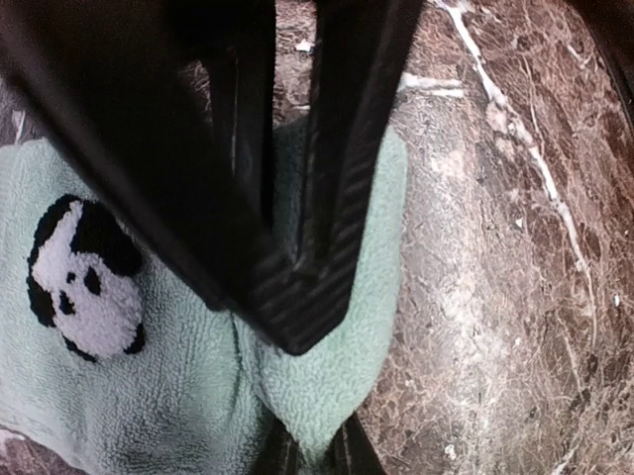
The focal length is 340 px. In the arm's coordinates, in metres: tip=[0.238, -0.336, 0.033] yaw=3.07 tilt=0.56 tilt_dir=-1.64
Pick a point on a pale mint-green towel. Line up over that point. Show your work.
Pale mint-green towel: at (179, 405)
Spot straight below the gripper: (316, 418)
Gap right in the image: about -0.041 m
Gap up in the image: about 0.004 m
Image right, in the arm's axes = (cos(yaw), sin(yaw)) = (cos(3.07), sin(3.07)) = (-0.997, 0.072)
Image up, in the arm's axes = (-sin(yaw), cos(yaw)) = (-0.072, -0.997)
Move = gap right * image right + gap up * image up = -0.041 * (-0.997, 0.072) + 0.004 * (-0.072, -0.997) = (0.041, -0.007) m
Goal = tip + move = (0.238, -0.336) + (0.041, -0.007) = (0.279, -0.343) m
Length of the move = sqrt(0.041^2 + (-0.007)^2) = 0.042 m
Lined up before moving (within 0.02 m)? 0.042 >= 0.02, so no
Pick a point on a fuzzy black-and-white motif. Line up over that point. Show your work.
Fuzzy black-and-white motif: at (84, 262)
Spot straight below the gripper: (316, 418)
Gap right in the image: about -0.077 m
Gap up in the image: about 0.048 m
Image right, in the arm's axes = (cos(yaw), sin(yaw)) = (cos(3.07), sin(3.07)) = (-0.997, 0.072)
Image up, in the arm's axes = (-sin(yaw), cos(yaw)) = (-0.072, -0.997)
Move = gap right * image right + gap up * image up = -0.077 * (-0.997, 0.072) + 0.048 * (-0.072, -0.997) = (0.073, -0.053) m
Goal = tip + move = (0.238, -0.336) + (0.073, -0.053) = (0.311, -0.389) m
Length of the move = sqrt(0.073^2 + (-0.053)^2) = 0.090 m
Lined up before moving (within 0.02 m)? 0.090 >= 0.02, so no
